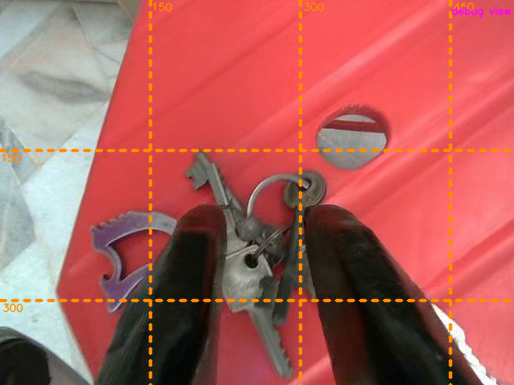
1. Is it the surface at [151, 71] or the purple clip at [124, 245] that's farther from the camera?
the surface at [151, 71]
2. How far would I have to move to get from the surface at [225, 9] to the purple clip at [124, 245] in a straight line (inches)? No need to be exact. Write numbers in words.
five inches
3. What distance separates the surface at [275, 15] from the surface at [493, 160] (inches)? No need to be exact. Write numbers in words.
five inches
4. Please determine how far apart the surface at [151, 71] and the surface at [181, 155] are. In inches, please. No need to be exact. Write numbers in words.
two inches
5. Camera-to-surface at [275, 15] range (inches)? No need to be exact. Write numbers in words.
six inches
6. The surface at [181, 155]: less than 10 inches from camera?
yes
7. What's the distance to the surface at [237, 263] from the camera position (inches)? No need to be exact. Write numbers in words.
five inches
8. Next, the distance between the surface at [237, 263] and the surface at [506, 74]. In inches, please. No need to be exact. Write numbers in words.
five inches
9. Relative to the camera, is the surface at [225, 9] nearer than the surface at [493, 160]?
no
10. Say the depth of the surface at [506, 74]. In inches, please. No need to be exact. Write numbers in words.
five inches
